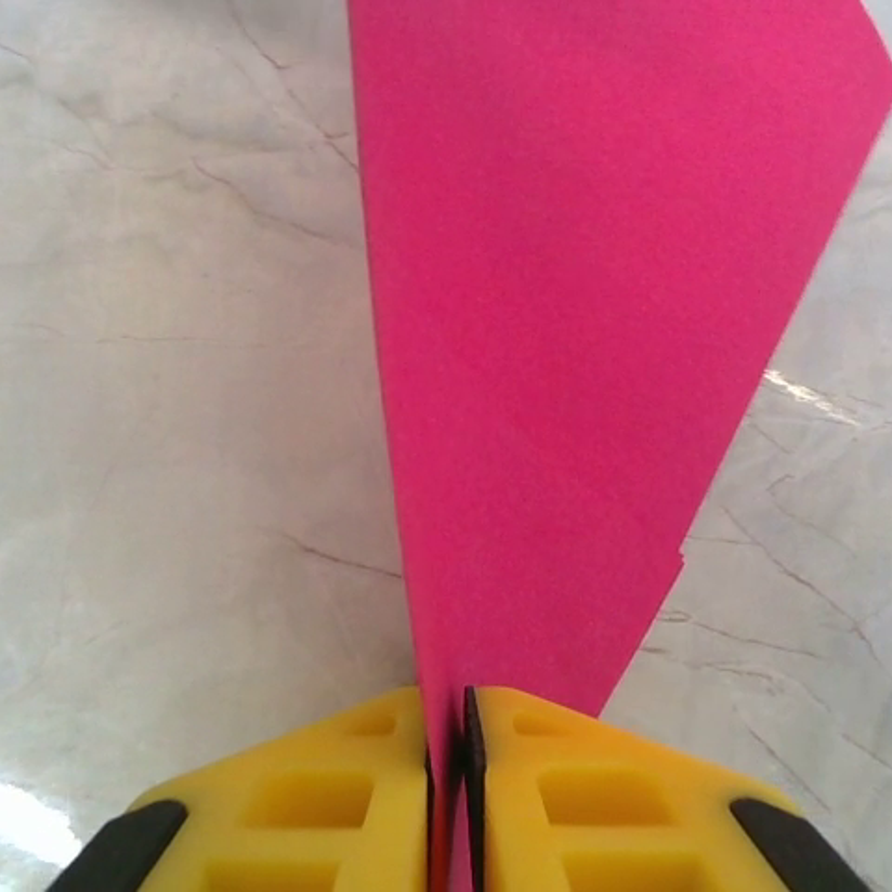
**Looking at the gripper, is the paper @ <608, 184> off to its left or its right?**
right

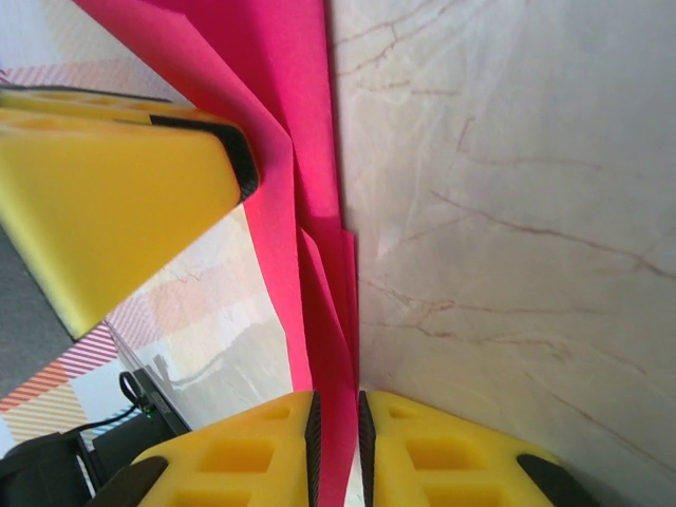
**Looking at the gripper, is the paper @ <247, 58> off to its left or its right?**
left

